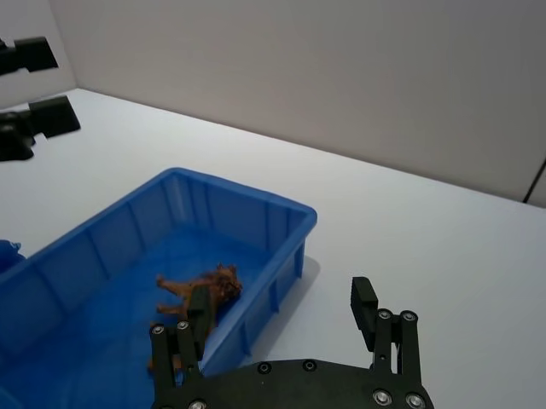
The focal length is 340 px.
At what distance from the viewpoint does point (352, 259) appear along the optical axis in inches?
13.88

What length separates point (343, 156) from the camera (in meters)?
0.537

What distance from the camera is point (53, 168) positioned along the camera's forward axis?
0.514 meters

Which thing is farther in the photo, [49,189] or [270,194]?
[49,189]

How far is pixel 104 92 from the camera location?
0.777m

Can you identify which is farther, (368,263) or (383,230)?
(383,230)

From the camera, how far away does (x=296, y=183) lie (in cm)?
46.9

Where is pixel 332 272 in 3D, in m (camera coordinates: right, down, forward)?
(0.062, 0.068, 0.339)

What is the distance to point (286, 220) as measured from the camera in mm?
320

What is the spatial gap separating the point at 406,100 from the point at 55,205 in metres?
0.483

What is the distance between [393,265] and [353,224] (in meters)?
0.072

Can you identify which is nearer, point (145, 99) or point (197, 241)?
point (197, 241)

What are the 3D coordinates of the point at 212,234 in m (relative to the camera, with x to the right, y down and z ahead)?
(-0.066, 0.034, 0.381)

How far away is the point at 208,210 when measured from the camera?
0.371 m

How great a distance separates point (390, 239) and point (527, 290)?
0.433ft

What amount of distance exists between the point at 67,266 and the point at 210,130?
1.249 ft

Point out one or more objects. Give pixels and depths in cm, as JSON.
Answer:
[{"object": "box", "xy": [247, 192], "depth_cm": 33.2}, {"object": "lion", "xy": [218, 286], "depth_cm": 29.2}]

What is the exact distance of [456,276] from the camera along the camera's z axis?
331 mm
